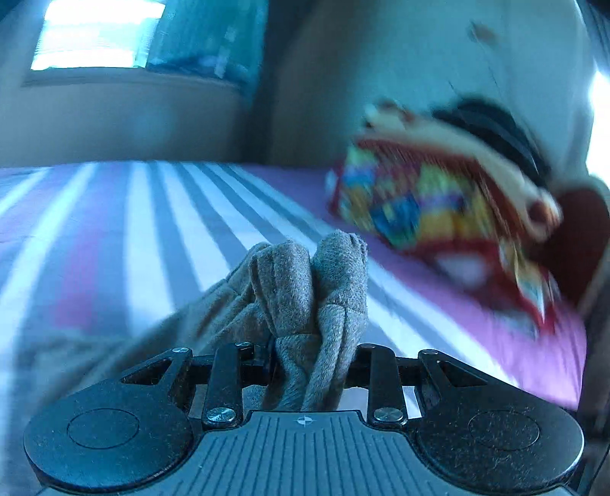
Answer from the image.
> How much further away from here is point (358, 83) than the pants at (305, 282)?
1.42 m
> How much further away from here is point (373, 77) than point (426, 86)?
0.27 m
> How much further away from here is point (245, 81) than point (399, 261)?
0.99 m
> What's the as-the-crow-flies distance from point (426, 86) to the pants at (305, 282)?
1.55 m
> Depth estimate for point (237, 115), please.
1.77 m
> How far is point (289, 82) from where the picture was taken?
1.79 m
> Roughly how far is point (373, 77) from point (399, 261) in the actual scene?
1.38 m
